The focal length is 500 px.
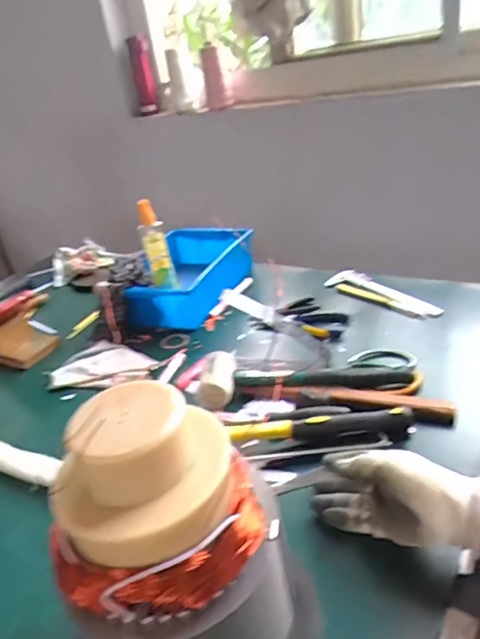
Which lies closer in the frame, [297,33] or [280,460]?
[280,460]

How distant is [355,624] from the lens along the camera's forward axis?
0.401m

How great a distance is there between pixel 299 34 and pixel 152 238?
3.821 ft

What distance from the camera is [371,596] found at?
430mm

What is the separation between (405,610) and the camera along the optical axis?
1.374ft

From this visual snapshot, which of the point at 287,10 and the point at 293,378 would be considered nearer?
the point at 293,378

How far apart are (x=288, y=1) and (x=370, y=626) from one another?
120.2 centimetres

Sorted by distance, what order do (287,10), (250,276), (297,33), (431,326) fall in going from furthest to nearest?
(297,33)
(287,10)
(250,276)
(431,326)

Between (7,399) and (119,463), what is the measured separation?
612 mm

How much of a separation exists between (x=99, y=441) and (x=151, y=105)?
1.607 metres

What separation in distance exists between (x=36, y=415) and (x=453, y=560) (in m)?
0.594

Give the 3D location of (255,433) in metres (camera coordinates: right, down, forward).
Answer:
(0.019, 0.138, 0.603)

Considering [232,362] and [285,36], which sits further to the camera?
[285,36]

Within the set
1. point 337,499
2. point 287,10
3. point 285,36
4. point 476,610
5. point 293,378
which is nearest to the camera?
point 476,610

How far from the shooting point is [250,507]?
1.113 ft

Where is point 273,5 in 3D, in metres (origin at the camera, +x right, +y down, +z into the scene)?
(0.076, -0.728, 1.156)

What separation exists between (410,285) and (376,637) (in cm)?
64.8

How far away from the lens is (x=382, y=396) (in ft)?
2.123

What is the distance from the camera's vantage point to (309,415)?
608mm

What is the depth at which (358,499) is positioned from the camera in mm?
505

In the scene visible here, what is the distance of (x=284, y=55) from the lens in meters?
1.416

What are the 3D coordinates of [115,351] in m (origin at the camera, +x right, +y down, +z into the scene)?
(-0.211, 0.054, 0.848)

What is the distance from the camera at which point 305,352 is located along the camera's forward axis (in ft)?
2.367
